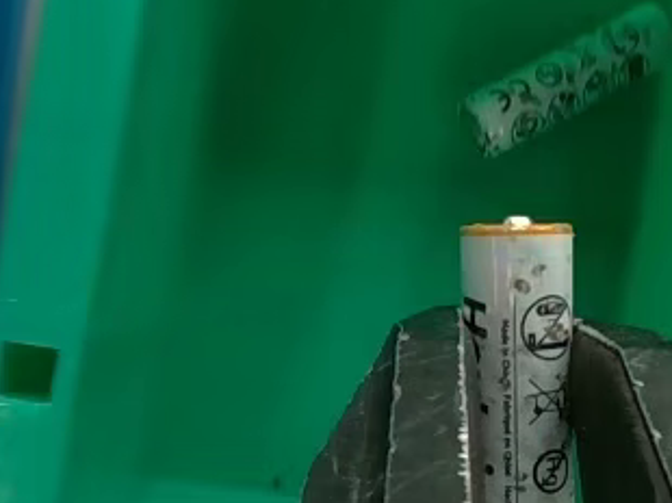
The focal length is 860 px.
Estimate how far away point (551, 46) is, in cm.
20.6
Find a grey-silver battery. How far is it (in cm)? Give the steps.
Location: (558, 85)
Endpoints: (557, 51), (587, 106)
Size in the image = √((587 - 557)² + (106 - 51)²) = 63 px
True size ≈ 1.5 cm
Depth = focal length · true size / size in the image = 860 · 1.5 / 63 = 20.5 cm
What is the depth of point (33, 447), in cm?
10.8
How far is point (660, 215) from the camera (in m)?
0.207
